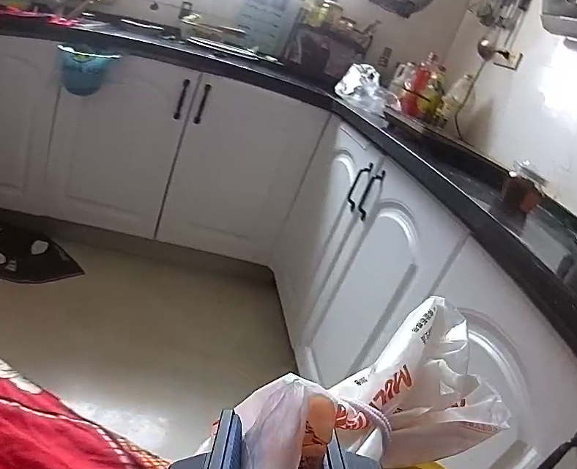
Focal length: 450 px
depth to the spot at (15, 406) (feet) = 0.9
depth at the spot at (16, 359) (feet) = 3.1
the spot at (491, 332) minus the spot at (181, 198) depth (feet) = -2.9
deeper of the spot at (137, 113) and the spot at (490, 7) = spot at (490, 7)
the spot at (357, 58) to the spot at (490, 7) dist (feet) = 2.1
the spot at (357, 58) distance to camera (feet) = 5.7
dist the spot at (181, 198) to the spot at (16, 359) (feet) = 2.4
